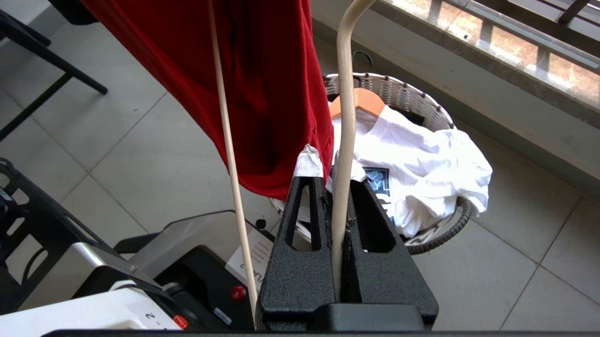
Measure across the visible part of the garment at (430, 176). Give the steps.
Physical size ≈ 21.6 cm
Edges: (391, 109), (452, 213)
Size in pixels = sqrt((452 - 391)^2 + (213 - 109)^2) = 121 px
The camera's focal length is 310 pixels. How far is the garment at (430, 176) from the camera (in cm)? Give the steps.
Depth = focal length * physical size / size in pixels = 310 * 21.6 / 121 = 55.3 cm
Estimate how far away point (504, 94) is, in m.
0.721
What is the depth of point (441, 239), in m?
0.433
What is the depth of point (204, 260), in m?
0.625
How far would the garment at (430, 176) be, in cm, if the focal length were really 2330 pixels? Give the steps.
Depth = focal length * physical size / size in pixels = 2330 * 21.6 / 121 = 415.9 cm
